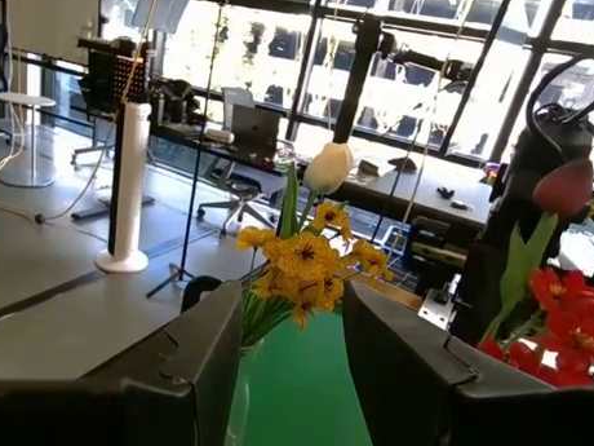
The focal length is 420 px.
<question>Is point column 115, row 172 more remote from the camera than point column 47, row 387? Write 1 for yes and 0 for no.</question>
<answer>1</answer>
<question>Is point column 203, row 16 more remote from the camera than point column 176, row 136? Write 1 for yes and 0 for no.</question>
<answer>1</answer>
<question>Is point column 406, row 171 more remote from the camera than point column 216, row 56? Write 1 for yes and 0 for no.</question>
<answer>0</answer>
